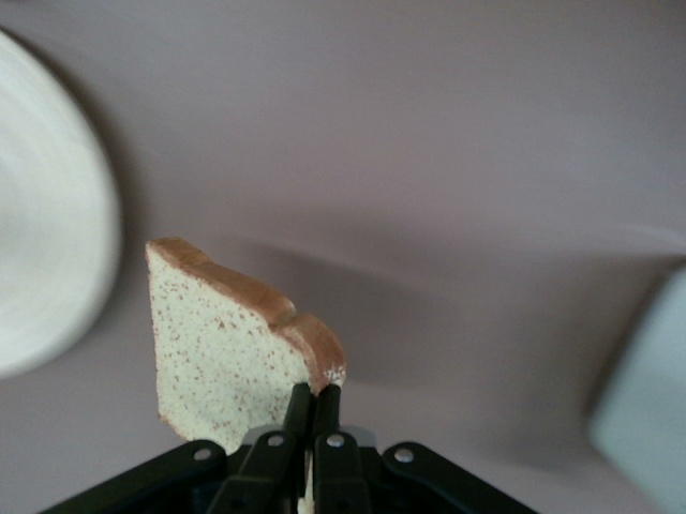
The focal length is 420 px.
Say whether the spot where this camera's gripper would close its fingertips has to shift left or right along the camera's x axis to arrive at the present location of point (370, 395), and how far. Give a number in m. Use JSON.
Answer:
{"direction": "right", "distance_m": 0.037}

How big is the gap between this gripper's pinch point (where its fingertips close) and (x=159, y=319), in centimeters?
10.4

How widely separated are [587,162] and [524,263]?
0.371 ft

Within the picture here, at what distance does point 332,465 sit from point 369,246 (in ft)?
0.972

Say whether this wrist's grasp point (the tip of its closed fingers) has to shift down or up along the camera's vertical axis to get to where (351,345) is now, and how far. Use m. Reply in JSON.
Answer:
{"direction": "down", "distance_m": 0.029}

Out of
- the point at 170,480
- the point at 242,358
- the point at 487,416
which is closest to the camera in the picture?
the point at 170,480

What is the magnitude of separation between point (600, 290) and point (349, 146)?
30.9cm

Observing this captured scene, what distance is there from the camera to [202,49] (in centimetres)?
32.7

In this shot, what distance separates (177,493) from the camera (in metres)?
0.098

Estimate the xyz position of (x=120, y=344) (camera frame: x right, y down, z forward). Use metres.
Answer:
(-0.216, 0.082, 0.395)

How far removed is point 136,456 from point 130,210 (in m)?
0.264

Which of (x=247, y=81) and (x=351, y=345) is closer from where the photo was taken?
(x=247, y=81)

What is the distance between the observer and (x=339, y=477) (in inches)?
3.84

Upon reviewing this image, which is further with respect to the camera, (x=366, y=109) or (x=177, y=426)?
(x=366, y=109)

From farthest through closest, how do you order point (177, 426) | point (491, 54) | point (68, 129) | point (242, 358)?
point (491, 54), point (68, 129), point (177, 426), point (242, 358)

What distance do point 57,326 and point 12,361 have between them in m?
0.055

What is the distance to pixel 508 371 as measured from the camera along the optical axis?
1.496ft

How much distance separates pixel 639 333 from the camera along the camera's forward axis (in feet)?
1.458

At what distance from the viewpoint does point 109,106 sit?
0.332m

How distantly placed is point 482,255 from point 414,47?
7.92 inches

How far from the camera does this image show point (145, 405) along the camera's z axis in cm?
41.6

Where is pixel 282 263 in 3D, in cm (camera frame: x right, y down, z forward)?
(-5.9, 0.5, 38.8)

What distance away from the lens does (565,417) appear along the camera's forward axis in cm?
48.6

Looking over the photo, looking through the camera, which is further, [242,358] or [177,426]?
[177,426]

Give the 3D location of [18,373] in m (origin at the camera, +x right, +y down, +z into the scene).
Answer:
(-0.309, 0.108, 0.388)

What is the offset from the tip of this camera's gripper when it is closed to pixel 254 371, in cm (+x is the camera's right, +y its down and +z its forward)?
(-2.8, -1.2, 1.1)

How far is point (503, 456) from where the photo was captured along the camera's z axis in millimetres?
493
